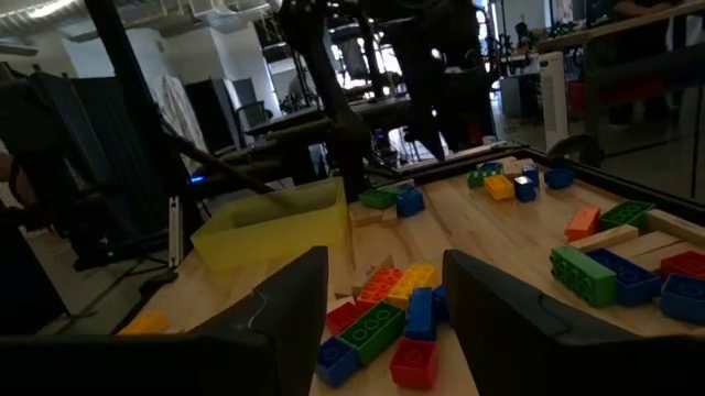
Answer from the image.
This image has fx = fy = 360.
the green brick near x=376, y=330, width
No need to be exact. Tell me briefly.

I'd put it at 0.04 m.

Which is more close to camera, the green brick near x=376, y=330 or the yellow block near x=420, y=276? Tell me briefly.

The green brick is nearer the lens.

